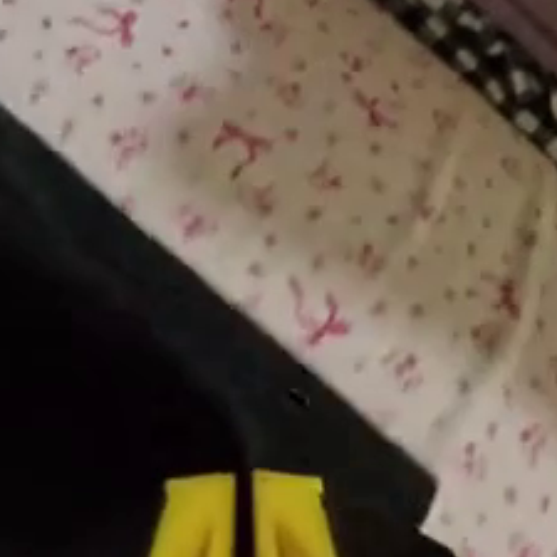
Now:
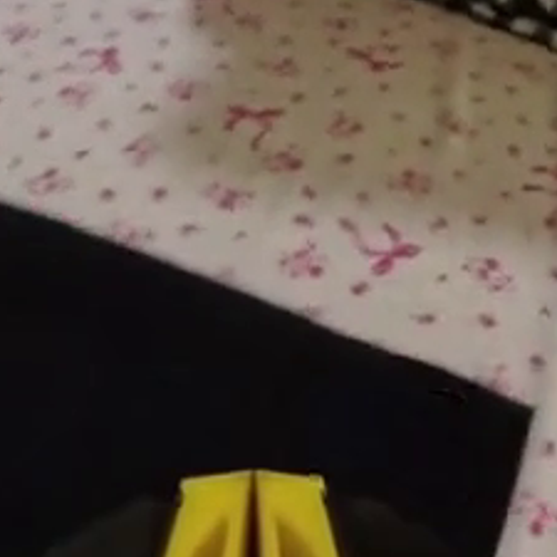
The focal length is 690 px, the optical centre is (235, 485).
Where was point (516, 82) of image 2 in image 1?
[497, 178]
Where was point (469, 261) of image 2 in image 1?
[391, 353]
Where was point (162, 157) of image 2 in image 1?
[144, 158]
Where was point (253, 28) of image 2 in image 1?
[275, 39]
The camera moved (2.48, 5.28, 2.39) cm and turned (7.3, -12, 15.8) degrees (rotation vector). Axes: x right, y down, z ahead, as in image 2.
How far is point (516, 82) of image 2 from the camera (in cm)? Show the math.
Match in image 1: (497, 178)
Lens distortion: too large to triangulate
Depth ≈ 37.8 cm
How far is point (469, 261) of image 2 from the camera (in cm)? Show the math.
Match in image 1: (391, 353)
Lens distortion: too large to triangulate
Depth ≈ 31.4 cm
